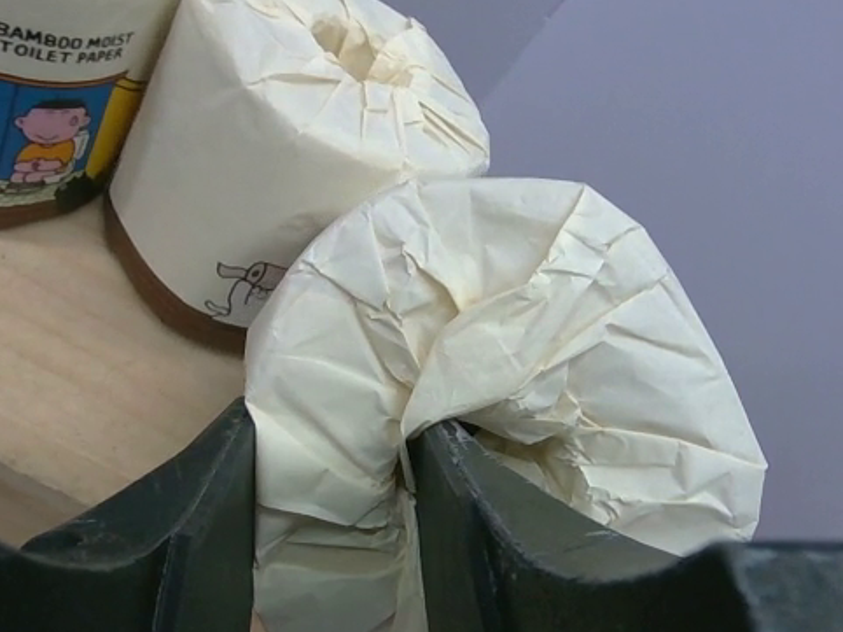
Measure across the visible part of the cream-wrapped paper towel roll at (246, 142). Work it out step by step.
Physical span ≈ 14.5 cm
Edges: (110, 240), (416, 21)
Span in pixels = sqrt((416 - 110)^2 + (240 - 21)^2) = 376 px
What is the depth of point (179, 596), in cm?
6.8
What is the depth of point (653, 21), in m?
0.451
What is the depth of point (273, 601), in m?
0.129
